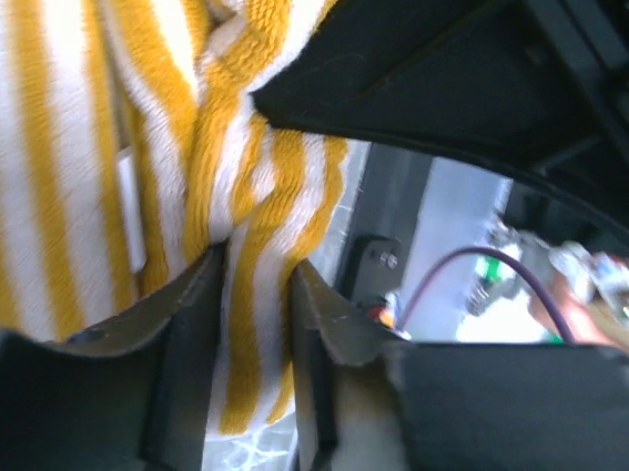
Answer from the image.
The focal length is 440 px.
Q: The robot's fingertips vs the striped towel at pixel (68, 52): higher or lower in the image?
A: In the image, the robot's fingertips appear lower than the striped towel at pixel (68, 52).
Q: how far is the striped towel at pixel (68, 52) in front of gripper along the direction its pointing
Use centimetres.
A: The approach-axis offset between the TCP and the striped towel at pixel (68, 52) is 2.3 cm.
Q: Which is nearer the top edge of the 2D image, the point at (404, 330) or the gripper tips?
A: The gripper tips are nearer the top of the 2D image than the point at (404, 330).
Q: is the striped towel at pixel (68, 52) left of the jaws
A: yes
